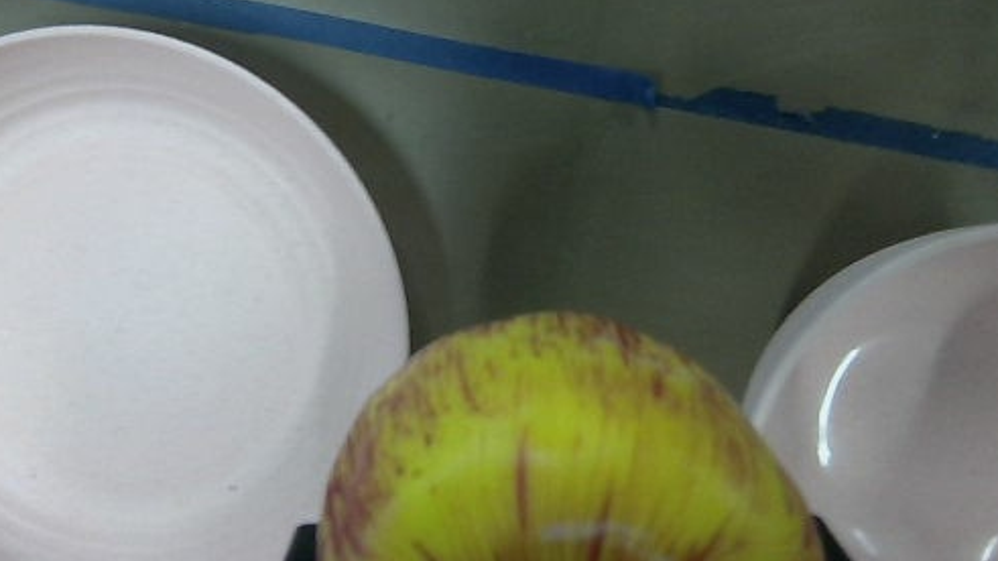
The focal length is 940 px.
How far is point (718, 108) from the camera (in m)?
0.311
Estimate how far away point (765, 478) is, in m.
0.124
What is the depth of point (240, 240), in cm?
31.9
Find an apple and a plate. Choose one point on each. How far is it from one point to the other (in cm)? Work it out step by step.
Apple: at (564, 525), depth ≈ 11.4 cm
Plate: at (116, 316), depth ≈ 32.4 cm
Offset across the image ≈ 13.6 cm
Depth offset = 32.4 - 11.4 = 21.0 cm
Total distance = √(offset across the image² + depth offset²) = √(13.6² + 21.0²) = 25.0 cm
